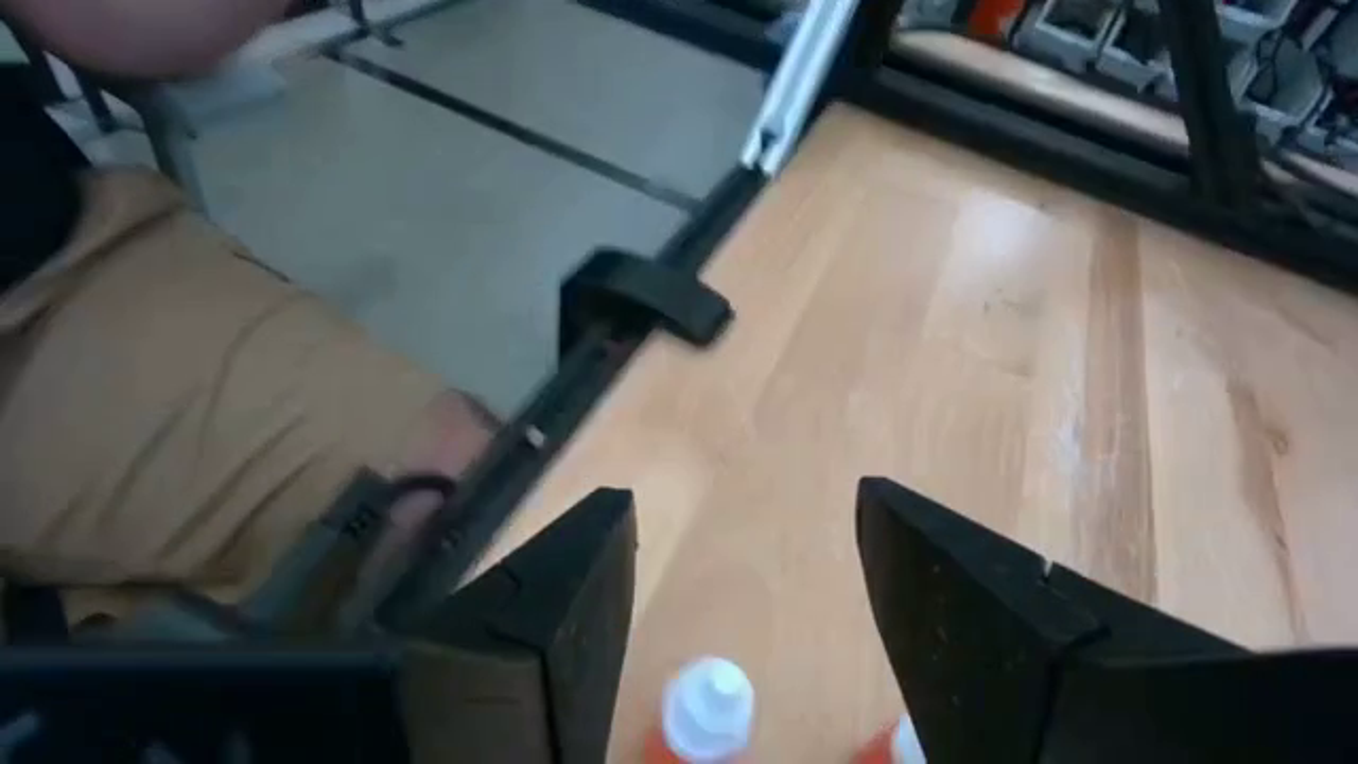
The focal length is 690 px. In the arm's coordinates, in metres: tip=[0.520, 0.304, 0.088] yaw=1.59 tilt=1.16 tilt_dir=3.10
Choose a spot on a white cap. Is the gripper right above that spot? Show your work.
White cap: pixel (709, 692)
Spot straight below the gripper: (677, 703)
Error right in the picture ≈ 0.001 m
Error up in the picture ≈ -0.013 m
Picture right, in the arm's axes = (cos(yaw), sin(yaw)) = (cos(1.59), sin(1.59)) = (-0.019, 1.000)
Picture up, in the arm's axes = (-sin(yaw), cos(yaw)) = (-1.000, -0.019)
Move = error right × picture right + error up × picture up = 0.001 × (-0.019, 1.000) + (-0.013) × (-1.000, -0.019) = (0.013, 0.001) m
New position = tip + move = (0.520, 0.304) + (0.013, 0.001) = (0.533, 0.305) m
Distance to move = √(0.013² + 0.001²) = 0.013 m
Lined up (within 0.02 m)? 0.013 < 0.02, so yes
